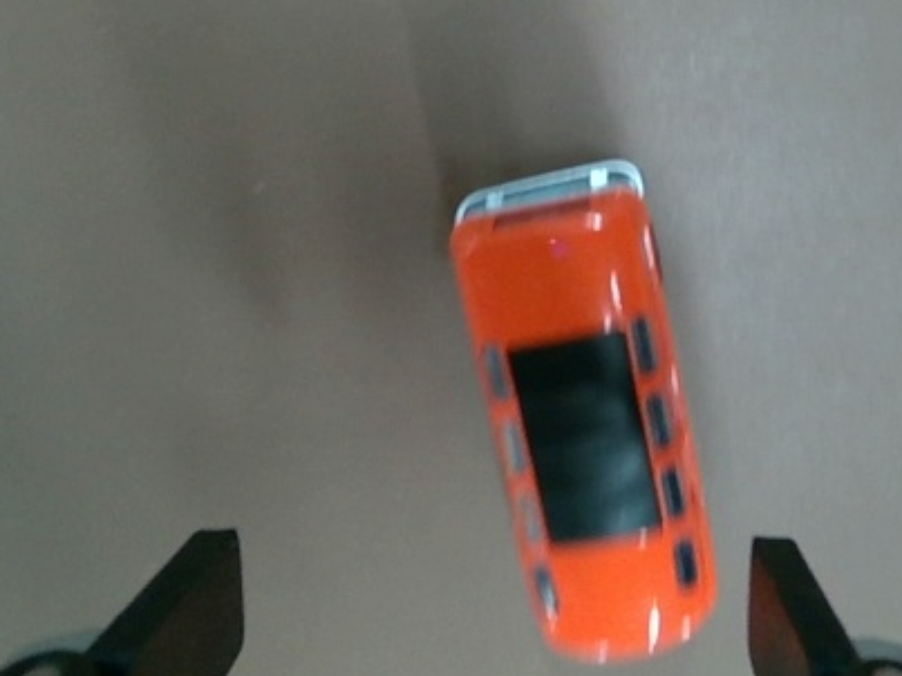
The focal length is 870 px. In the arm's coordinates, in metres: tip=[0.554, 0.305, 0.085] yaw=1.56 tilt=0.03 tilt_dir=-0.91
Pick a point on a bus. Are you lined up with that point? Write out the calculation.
Bus: at (585, 430)
Where the gripper would land: (515, 485)
Offset right in the image: about 0.016 m
Offset up in the image: about 0.014 m
Image right, in the arm's axes = (cos(yaw), sin(yaw)) = (cos(1.56), sin(1.56)) = (0.011, 1.000)
Image up, in the arm's axes = (-sin(yaw), cos(yaw)) = (-1.000, 0.011)
Move = offset right * image right + offset up * image up = 0.016 * (0.011, 1.000) + 0.014 * (-1.000, 0.011) = (-0.014, 0.016) m
New position = tip + move = (0.554, 0.305) + (-0.014, 0.016) = (0.540, 0.321) m
Distance to move = sqrt((-0.014)^2 + 0.016^2) = 0.021 m
Lined up (within 0.02 m)? 0.021 >= 0.02, so no
